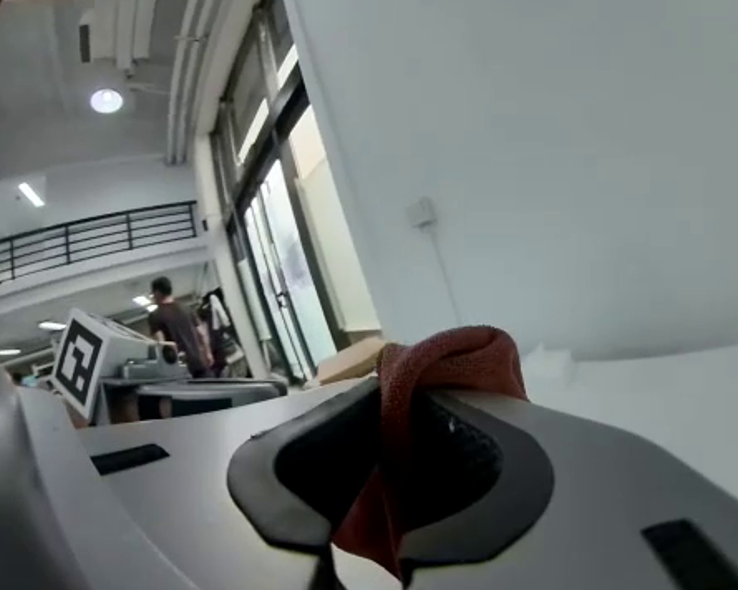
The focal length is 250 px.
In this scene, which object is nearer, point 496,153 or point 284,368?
point 496,153

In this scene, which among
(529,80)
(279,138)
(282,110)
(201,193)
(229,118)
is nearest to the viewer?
(529,80)

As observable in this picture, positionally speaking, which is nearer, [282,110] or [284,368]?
[282,110]

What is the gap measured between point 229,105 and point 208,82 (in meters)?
0.52

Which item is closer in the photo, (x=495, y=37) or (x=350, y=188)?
(x=495, y=37)

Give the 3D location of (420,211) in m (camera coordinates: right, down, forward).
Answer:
(0.166, -0.271, 0.772)

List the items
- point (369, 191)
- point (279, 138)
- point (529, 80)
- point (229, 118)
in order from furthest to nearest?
point (229, 118) → point (279, 138) → point (369, 191) → point (529, 80)

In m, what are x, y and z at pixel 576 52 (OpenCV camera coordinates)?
(0.457, -0.526, 0.285)

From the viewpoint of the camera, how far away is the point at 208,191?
374.8 centimetres

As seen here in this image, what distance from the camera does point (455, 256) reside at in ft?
2.41

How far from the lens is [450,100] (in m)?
0.56

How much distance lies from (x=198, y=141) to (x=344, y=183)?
4.71m

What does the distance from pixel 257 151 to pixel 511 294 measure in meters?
2.55

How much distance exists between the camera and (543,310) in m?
0.58

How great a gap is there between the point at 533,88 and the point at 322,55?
102.8cm

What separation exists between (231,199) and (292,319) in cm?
203.9

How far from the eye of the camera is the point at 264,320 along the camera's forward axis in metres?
3.39

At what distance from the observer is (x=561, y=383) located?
418 mm

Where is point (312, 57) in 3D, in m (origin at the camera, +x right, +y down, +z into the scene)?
(-0.321, -1.187, 0.931)

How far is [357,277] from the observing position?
167.8cm

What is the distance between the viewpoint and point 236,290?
386.2cm

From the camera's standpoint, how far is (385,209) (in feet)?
2.90

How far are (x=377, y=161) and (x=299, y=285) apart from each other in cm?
168.1
